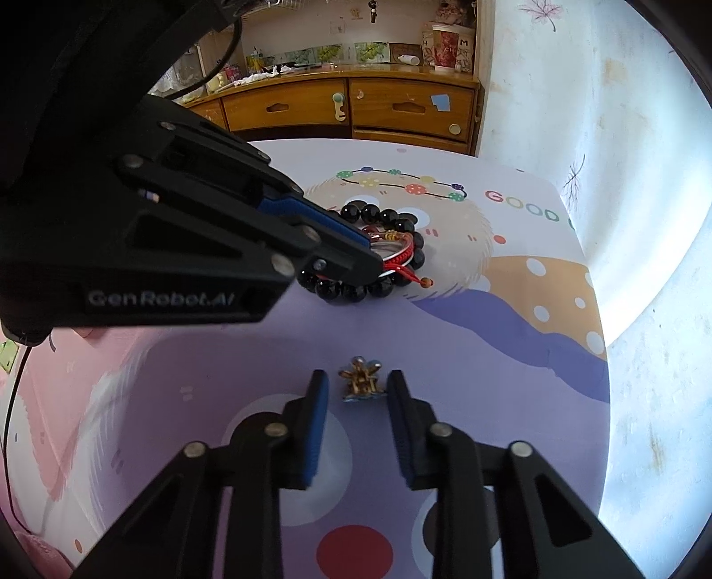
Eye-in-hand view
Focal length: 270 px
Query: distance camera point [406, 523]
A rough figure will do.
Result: Approx. 9 cm.
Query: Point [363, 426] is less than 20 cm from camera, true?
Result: Yes.
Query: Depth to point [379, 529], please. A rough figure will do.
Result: Approx. 9 cm.
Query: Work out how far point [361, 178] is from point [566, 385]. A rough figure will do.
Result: Approx. 25 cm.
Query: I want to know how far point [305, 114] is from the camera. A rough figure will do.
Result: Approx. 66 cm.
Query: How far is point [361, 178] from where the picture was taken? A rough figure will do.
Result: Approx. 25 cm.
